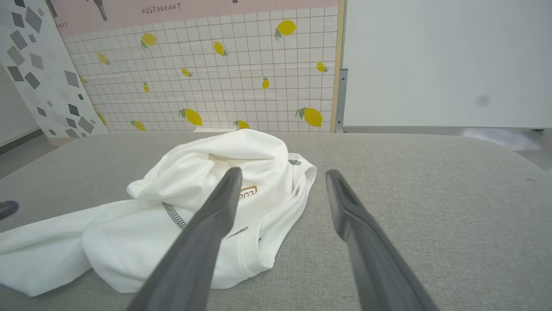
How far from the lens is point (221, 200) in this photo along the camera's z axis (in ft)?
0.281

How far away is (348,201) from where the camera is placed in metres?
0.087

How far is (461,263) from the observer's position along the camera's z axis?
20.1cm

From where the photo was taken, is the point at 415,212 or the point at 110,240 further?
the point at 415,212

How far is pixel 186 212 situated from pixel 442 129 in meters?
1.262

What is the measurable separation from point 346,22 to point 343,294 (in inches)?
39.14

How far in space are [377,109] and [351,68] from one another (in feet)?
0.820

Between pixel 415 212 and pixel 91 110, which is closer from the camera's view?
pixel 415 212

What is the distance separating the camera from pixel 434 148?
383 millimetres

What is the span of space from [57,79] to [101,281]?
135.9 centimetres

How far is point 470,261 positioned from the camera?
0.202 m

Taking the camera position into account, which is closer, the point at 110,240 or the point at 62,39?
the point at 110,240

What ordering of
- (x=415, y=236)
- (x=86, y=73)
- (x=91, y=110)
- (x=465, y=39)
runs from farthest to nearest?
(x=91, y=110)
(x=86, y=73)
(x=465, y=39)
(x=415, y=236)

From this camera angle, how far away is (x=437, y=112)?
1018 millimetres

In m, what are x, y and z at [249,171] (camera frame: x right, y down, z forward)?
(-0.032, 0.020, 0.253)

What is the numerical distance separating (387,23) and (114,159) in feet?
3.435

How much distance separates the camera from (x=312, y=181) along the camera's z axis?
30.4cm

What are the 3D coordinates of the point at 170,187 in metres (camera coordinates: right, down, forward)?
(-0.108, 0.033, 0.216)

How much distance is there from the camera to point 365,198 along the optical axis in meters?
0.276

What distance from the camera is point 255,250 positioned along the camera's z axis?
19.9cm

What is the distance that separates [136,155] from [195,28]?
25.52 inches

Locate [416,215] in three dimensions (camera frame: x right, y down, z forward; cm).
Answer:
(16.6, 7.1, 25.2)

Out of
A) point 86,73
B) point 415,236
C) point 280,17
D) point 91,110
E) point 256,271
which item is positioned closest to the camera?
point 256,271
